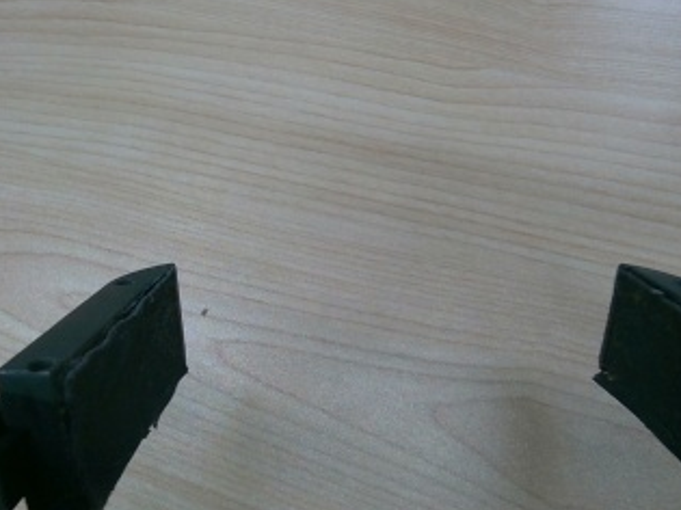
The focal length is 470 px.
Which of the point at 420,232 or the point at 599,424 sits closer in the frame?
the point at 599,424

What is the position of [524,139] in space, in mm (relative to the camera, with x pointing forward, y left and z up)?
(156, -62, 39)

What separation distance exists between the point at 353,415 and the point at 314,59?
133 mm

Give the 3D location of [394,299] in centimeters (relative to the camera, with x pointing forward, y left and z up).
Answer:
(13.0, -1.5, -1.2)

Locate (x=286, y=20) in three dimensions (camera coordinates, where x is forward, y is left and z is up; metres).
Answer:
(0.194, 0.022, 0.097)

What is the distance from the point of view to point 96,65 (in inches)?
7.25

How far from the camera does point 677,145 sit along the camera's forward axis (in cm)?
15.3

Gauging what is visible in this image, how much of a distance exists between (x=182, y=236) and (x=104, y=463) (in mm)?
86

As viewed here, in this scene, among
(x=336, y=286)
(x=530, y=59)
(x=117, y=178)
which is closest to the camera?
(x=336, y=286)

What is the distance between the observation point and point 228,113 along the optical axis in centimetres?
16.8

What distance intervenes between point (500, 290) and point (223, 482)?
86 mm

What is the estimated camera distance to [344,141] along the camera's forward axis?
0.159m

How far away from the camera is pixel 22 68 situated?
0.185 m

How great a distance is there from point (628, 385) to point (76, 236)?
14.9cm

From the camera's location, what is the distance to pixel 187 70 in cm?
18.1

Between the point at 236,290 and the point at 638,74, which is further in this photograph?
the point at 638,74

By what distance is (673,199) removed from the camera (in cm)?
14.2

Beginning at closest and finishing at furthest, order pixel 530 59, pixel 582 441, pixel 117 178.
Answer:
pixel 582 441
pixel 117 178
pixel 530 59

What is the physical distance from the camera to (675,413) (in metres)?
0.074

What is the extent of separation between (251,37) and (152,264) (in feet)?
0.345

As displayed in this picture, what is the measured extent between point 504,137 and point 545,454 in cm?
10.0

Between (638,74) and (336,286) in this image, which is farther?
(638,74)

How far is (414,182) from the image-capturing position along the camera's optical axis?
5.88 inches
